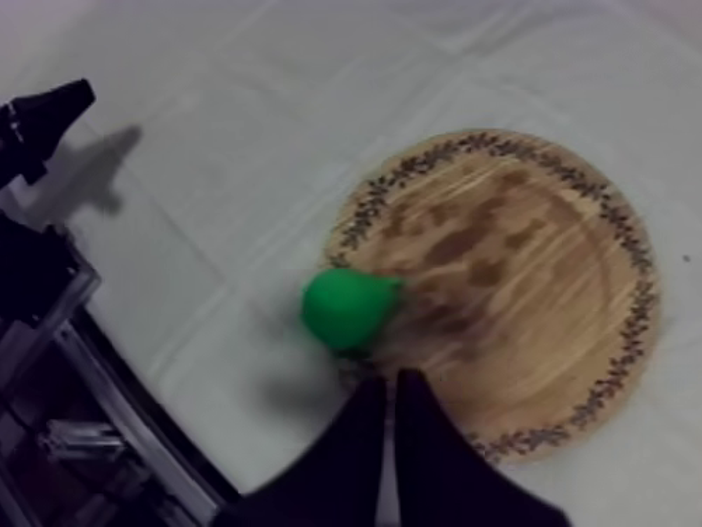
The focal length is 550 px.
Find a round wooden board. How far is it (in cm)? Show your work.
Pixel: (488, 219)
Edges: (370, 176), (631, 386)
Span in pixels = √((631 − 370)² + (386 − 176)²) = 335 px
True span ≈ 30.7 cm
Distance = focal length × true span / span in pixels = 550 × 30.7 / 335 = 50.4 cm
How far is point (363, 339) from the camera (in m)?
0.435
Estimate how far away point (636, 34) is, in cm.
55.7
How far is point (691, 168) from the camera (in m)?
0.509
